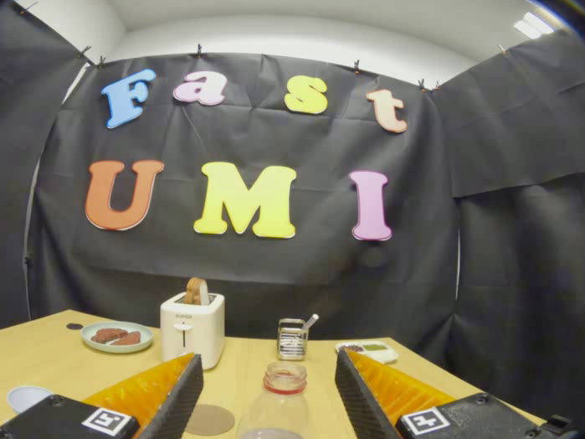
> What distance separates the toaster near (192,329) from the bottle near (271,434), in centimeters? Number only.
37.3
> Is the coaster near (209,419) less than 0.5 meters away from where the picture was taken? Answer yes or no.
yes
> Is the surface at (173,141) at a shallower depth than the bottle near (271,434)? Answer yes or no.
no
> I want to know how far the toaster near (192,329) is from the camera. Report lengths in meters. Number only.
0.465
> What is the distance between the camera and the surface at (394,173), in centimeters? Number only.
101.5
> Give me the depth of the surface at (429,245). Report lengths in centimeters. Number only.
99.3
